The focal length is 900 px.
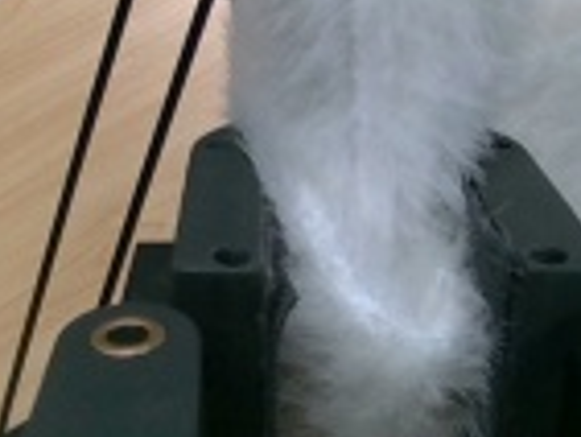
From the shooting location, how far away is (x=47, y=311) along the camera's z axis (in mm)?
353

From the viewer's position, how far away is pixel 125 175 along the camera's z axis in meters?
0.394

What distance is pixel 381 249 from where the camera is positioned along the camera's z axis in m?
0.087

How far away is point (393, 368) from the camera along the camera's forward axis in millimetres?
86

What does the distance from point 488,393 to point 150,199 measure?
0.310 m

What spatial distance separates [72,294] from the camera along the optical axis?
0.357 m

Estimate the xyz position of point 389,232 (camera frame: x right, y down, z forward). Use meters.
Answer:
(0.009, 0.001, 0.087)

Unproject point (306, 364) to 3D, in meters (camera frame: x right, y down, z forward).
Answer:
(0.001, 0.014, 0.087)

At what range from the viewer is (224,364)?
78 millimetres

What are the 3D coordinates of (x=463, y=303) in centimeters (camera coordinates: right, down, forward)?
(1.6, 0.8, 8.7)

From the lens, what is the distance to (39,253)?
0.370 meters

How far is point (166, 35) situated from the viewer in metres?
0.449

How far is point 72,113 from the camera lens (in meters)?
0.417

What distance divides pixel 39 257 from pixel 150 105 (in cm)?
9.4
